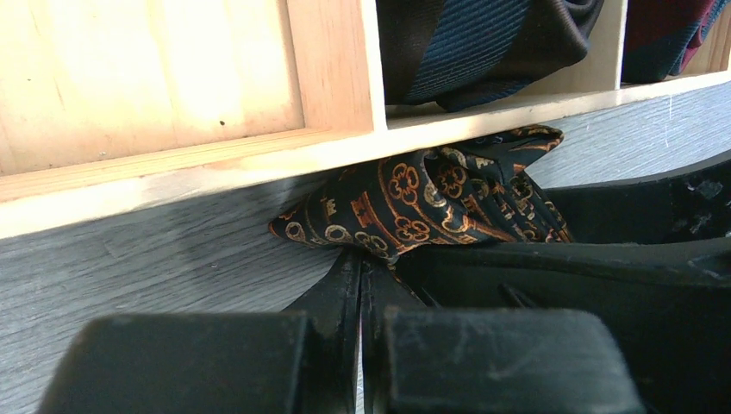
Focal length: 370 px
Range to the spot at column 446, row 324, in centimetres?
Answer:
Maybe 3.3 cm.
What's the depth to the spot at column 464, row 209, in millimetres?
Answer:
Around 106 mm.
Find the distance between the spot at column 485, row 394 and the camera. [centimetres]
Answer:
I'd estimate 3.0 cm.
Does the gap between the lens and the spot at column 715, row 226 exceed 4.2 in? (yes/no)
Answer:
Yes.
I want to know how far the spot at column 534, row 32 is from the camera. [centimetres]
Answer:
The camera is 8.5 cm from the spot at column 534, row 32.
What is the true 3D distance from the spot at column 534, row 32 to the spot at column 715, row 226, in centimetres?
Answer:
Looks like 11.1 cm.
